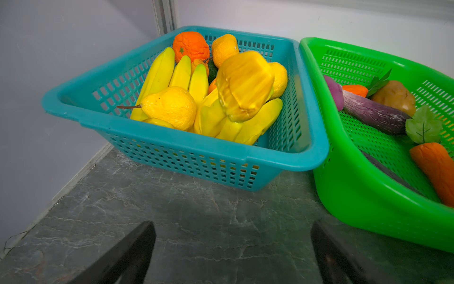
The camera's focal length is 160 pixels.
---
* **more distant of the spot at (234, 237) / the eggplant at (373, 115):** the eggplant at (373, 115)
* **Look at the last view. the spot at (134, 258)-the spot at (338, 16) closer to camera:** the spot at (134, 258)
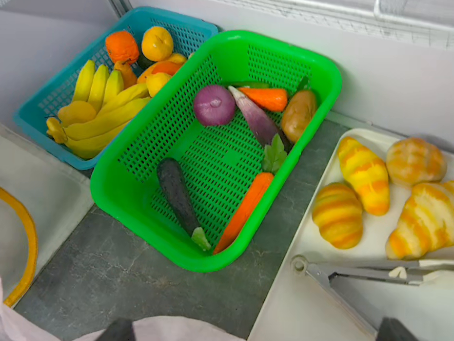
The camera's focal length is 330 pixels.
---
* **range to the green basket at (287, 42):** 21.7 inches
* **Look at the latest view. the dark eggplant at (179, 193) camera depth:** 20.6 inches
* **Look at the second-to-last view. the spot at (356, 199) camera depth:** 5.5 inches
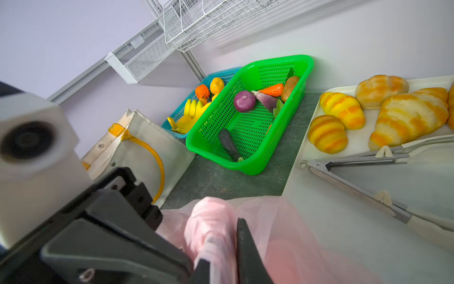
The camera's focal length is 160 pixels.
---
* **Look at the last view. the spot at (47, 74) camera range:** 19.5 inches
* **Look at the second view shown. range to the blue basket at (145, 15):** 29.0 inches
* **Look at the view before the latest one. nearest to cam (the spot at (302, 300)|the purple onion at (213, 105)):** the spot at (302, 300)
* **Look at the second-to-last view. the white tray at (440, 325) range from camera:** 14.8 inches
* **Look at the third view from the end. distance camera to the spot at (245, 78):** 3.8 inches
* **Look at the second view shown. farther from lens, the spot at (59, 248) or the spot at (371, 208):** the spot at (59, 248)
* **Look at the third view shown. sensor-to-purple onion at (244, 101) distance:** 20.7 inches
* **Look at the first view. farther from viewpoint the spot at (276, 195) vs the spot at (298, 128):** the spot at (276, 195)
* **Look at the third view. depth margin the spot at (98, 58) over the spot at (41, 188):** 18.5 inches
